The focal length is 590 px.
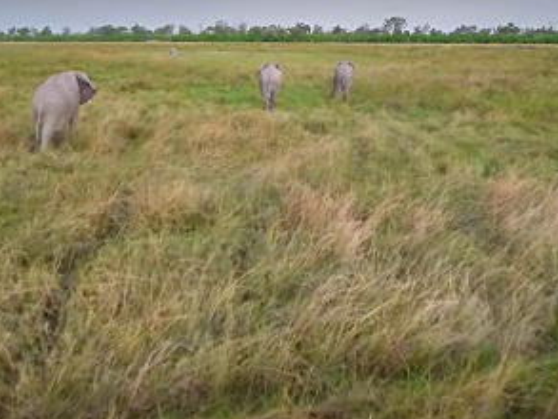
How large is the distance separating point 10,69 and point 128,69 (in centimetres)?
497

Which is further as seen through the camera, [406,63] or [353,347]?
[406,63]

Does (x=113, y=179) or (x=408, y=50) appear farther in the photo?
(x=408, y=50)

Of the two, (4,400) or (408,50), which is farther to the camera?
(408,50)

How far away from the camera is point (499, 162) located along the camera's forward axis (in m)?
9.75

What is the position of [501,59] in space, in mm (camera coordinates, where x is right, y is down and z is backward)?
(11934, -8233, -35764)

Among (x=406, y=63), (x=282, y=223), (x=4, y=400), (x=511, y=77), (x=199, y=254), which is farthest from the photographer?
(x=406, y=63)

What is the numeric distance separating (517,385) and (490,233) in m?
2.79

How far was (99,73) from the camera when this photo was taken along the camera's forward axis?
76.8 feet

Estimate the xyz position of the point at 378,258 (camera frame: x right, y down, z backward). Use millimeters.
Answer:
(780, 403, -5115)

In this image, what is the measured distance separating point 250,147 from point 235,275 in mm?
4772

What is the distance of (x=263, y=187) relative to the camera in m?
6.83

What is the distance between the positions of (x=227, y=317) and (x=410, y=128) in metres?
9.21

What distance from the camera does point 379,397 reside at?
340cm

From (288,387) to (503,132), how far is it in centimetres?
1054

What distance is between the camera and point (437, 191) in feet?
24.3

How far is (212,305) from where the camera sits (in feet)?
13.0

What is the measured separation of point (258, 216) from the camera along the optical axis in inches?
232

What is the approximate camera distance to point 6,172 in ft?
22.4

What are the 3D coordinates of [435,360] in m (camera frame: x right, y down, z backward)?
(0.92, 0.93, -3.84)

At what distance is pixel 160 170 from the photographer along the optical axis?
7195 millimetres

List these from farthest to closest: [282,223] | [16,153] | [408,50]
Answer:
[408,50] > [16,153] > [282,223]

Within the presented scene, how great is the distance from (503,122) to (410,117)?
2.01 metres
